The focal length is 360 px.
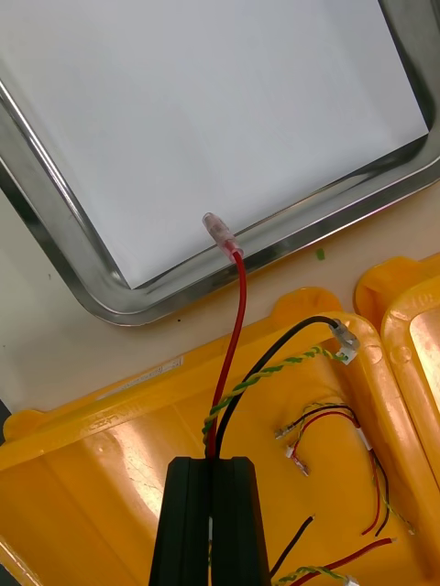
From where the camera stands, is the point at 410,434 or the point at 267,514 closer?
the point at 410,434

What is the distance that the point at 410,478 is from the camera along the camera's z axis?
0.222 m

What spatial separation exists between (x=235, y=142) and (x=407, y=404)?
0.186 m

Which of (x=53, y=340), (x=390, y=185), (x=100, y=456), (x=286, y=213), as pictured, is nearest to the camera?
(x=390, y=185)

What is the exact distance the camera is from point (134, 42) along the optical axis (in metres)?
0.209

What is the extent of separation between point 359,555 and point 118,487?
0.764 ft

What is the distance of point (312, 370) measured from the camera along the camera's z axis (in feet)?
0.899

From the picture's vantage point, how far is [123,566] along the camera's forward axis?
0.350 meters

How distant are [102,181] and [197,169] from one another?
0.063 metres

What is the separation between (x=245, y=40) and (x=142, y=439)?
29.6 cm

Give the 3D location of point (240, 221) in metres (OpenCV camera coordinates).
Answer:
(0.019, -0.047, 0.238)

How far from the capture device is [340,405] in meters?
0.281

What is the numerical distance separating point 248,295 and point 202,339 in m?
0.050

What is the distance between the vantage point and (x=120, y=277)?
0.252 metres

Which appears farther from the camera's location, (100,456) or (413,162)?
(100,456)

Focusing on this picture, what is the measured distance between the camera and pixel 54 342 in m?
0.283

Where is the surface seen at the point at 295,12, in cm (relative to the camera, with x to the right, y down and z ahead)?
(4.7, -15.7, 20.0)

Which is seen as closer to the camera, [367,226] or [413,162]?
[413,162]

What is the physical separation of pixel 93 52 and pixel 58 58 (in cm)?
2.2

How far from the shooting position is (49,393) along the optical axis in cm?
29.9

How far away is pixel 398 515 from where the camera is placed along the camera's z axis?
12.32 inches

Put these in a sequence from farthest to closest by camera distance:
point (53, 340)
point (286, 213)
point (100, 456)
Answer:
point (100, 456) → point (53, 340) → point (286, 213)

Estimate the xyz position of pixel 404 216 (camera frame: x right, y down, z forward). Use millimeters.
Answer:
(126, -50, 236)
